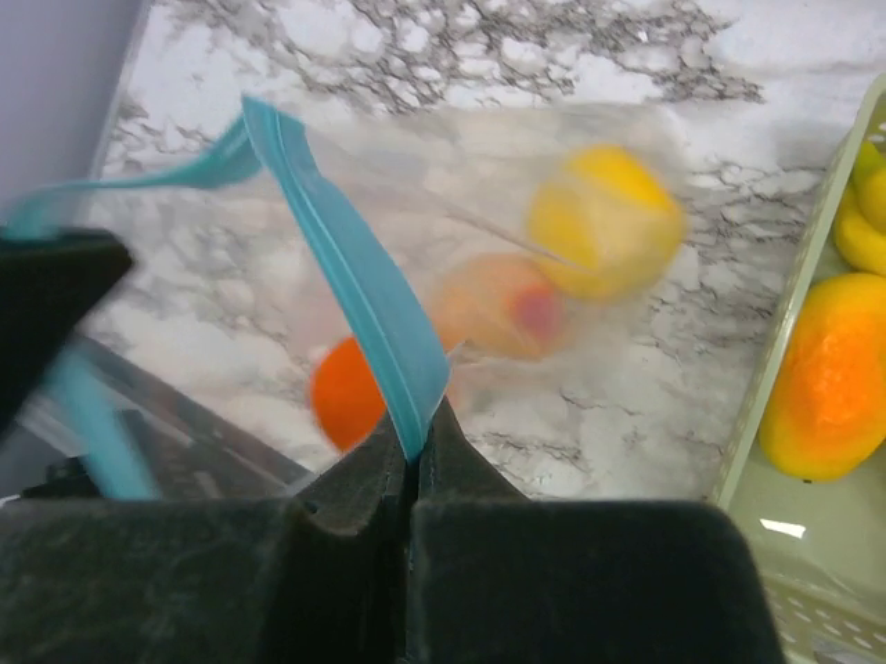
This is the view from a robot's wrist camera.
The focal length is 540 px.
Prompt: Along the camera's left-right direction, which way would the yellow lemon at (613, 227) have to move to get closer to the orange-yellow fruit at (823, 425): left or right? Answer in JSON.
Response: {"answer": "right"}

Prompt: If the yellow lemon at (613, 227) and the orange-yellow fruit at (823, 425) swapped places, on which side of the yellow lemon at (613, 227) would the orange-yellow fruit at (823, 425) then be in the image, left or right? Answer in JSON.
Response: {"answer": "left"}

